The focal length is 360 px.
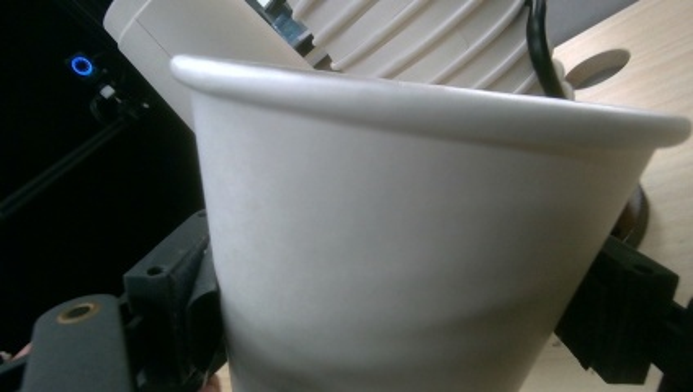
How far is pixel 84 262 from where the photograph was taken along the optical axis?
1.171 m

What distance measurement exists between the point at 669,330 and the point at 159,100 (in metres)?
1.606

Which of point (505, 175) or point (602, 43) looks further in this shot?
point (602, 43)

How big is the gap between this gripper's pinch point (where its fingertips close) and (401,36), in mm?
76

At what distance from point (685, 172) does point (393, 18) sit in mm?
179

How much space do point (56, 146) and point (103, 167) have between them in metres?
0.147

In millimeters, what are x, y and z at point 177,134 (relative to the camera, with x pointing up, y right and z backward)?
(256, -686, -1447)

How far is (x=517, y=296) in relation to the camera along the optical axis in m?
0.055

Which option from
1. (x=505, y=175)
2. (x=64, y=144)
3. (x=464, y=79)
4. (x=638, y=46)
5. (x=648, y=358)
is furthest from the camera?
(x=64, y=144)

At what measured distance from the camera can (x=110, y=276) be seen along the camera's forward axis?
47.85 inches

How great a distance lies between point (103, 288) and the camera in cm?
119.6

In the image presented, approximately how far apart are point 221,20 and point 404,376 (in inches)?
6.50

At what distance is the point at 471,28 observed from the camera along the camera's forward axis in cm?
13.5

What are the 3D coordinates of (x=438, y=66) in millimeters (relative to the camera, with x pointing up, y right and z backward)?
(52, 37, -139)

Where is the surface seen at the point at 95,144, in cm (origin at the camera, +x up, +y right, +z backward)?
(18.6, -87.6, -123.6)

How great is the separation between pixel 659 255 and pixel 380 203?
0.192 meters

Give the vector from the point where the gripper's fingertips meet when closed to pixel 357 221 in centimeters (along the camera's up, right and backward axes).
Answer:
(0.5, -0.7, 6.5)

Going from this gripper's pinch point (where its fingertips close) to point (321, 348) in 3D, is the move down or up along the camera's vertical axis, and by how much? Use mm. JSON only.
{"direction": "down", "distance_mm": 17}

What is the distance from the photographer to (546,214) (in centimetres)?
4.8

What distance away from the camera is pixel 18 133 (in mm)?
1107

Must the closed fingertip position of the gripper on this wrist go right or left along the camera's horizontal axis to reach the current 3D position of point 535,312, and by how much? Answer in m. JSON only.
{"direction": "right", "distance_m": 0.023}

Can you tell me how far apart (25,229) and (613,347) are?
4.645ft

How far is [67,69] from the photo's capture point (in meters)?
1.232

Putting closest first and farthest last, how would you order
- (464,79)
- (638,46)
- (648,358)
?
1. (648,358)
2. (464,79)
3. (638,46)

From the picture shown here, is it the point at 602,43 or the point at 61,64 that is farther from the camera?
the point at 61,64

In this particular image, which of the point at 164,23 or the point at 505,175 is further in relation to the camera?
the point at 164,23

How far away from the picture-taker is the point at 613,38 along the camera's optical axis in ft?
1.010
